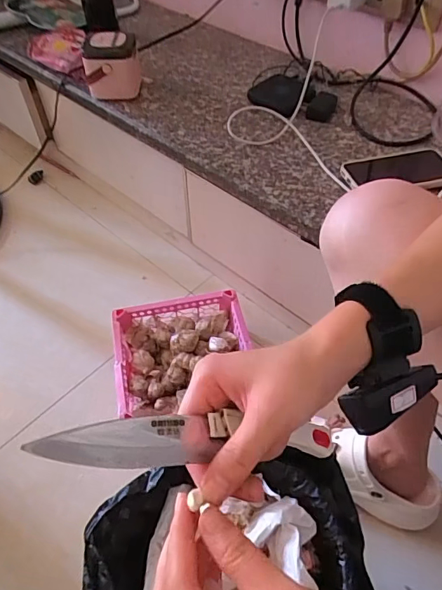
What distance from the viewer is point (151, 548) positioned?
43.1 cm

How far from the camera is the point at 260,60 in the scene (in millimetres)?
939

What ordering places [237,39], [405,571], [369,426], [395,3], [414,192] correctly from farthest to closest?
[237,39] > [395,3] > [405,571] > [414,192] > [369,426]

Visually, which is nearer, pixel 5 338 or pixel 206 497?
pixel 206 497

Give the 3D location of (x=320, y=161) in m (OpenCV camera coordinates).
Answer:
(0.158, -0.212, 0.688)

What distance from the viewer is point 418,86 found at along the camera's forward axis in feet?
2.591

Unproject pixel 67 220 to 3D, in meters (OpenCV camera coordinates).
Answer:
(-0.382, -0.186, 1.079)

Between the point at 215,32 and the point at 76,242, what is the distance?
59.8cm

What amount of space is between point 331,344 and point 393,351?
46mm

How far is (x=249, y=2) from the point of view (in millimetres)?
908

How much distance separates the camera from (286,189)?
2.112 feet

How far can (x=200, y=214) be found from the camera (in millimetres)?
810

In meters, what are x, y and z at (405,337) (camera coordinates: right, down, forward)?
(0.120, 0.027, 0.281)

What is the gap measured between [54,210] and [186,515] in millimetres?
1021

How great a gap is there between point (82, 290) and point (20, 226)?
275mm

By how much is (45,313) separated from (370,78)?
0.782m

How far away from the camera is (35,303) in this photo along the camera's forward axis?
0.917 metres

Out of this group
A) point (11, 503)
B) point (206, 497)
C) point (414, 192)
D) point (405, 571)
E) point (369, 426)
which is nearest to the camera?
point (206, 497)

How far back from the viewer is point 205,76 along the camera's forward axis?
88.6 centimetres

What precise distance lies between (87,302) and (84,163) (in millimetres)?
388

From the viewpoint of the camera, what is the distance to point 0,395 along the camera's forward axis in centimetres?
78.3

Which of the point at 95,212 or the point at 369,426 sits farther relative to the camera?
the point at 95,212
